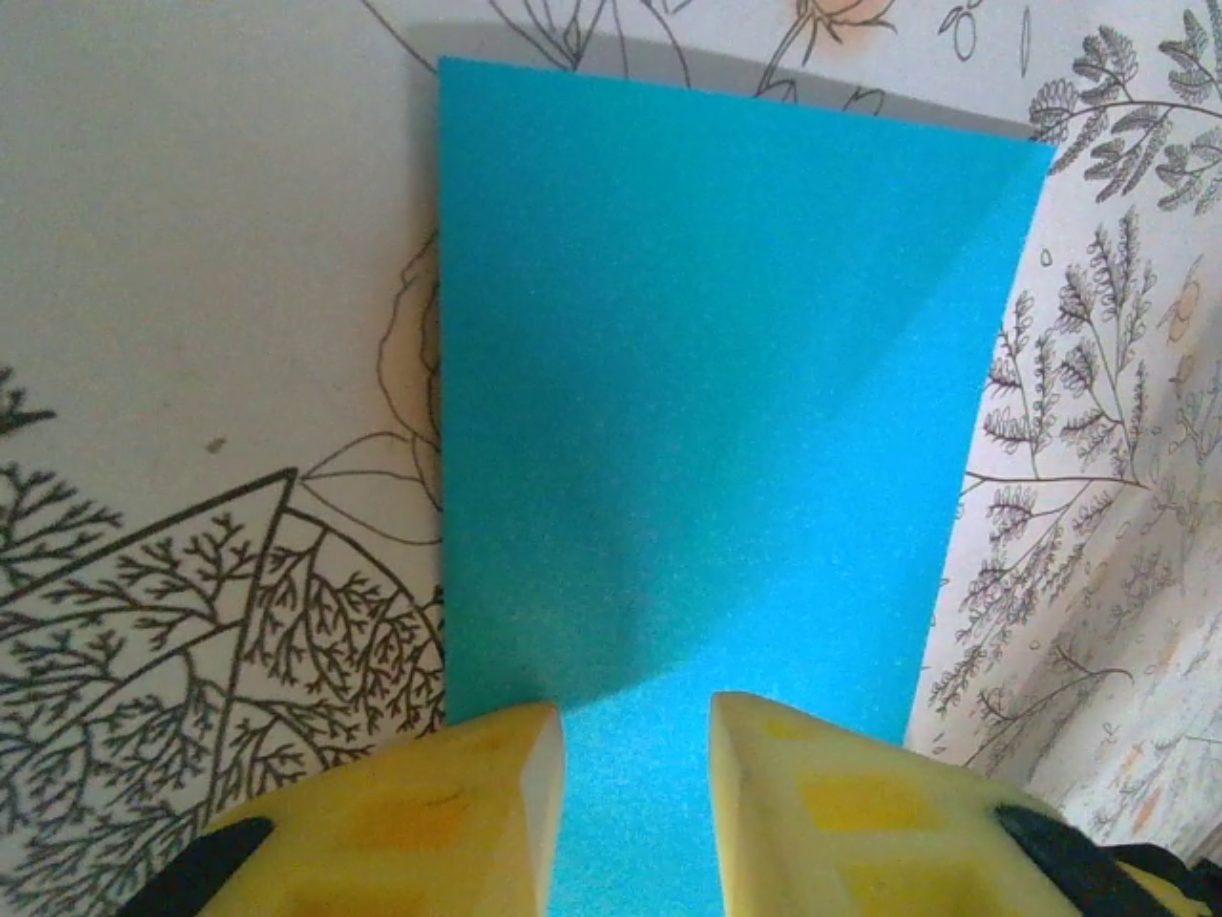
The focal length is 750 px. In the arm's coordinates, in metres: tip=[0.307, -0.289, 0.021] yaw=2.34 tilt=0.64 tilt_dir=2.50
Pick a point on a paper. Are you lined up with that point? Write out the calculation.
Paper: at (701, 335)
Spot straight below the gripper: (619, 721)
Gap right in the picture ≈ 0.011 m
Gap up in the picture ≈ 0.048 m
Picture right, in the arm's axes = (cos(yaw), sin(yaw)) = (cos(2.34), sin(2.34)) = (-0.696, 0.718)
Picture up, in the arm's axes = (-sin(yaw), cos(yaw)) = (-0.718, -0.696)
Move = gap right × picture right + gap up × picture up = 0.011 × (-0.696, 0.718) + 0.048 × (-0.718, -0.696) = (-0.042, -0.026) m
Target = tip + move = (0.307, -0.289) + (-0.042, -0.026) = (0.265, -0.315) m
Distance to move = √((-0.042)² + (-0.026)²) = 0.049 m
Lined up (within 0.02 m)? 0.049 ≥ 0.02, so no
